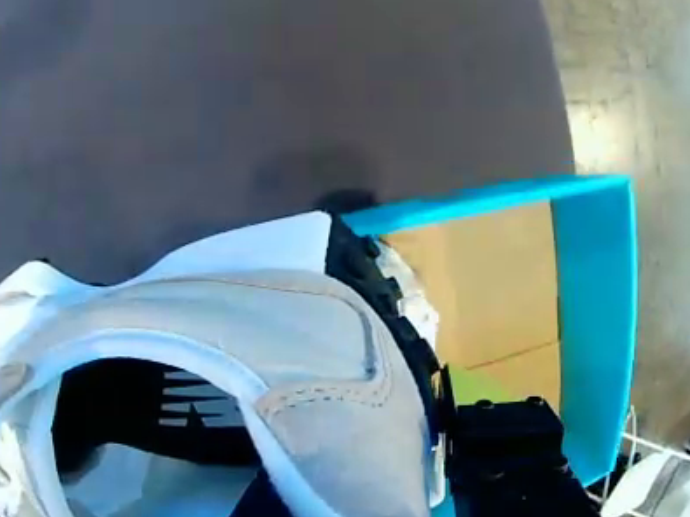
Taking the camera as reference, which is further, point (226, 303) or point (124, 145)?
point (124, 145)

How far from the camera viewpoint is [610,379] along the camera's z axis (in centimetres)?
31.0

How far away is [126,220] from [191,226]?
0.290ft

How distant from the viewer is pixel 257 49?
338mm

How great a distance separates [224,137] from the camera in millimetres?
358

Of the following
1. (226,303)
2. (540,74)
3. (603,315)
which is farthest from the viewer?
(540,74)

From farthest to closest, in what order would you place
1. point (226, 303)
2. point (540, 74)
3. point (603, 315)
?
point (540, 74) → point (603, 315) → point (226, 303)

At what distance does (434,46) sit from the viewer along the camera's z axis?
0.340m

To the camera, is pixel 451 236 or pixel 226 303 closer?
pixel 226 303

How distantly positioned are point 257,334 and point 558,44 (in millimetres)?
1491

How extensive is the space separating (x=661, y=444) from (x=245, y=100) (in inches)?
113.26

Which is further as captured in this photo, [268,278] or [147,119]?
[147,119]

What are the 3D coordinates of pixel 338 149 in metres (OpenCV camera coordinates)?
(-0.009, -0.110, 0.363)

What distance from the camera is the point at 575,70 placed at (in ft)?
3.487

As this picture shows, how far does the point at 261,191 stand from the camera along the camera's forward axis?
14.58 inches

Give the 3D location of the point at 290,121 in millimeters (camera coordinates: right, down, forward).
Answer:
(-59, -137, 356)

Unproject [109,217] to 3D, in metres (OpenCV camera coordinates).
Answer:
(-0.284, -0.041, 0.371)

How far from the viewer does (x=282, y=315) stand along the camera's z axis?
8.7cm

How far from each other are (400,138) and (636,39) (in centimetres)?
160.2

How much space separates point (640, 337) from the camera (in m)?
1.339

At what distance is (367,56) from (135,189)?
29.4cm

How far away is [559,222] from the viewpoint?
1.193ft

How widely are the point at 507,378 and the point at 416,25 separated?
1.439 ft
